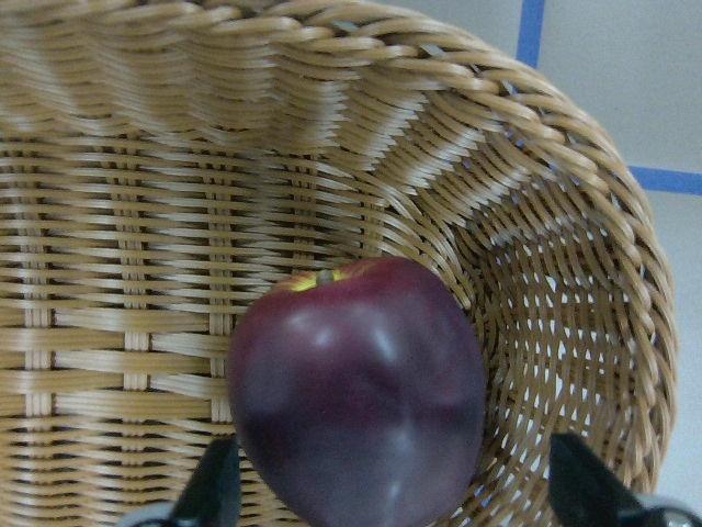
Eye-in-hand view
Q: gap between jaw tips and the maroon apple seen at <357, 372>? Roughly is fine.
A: 1 inch
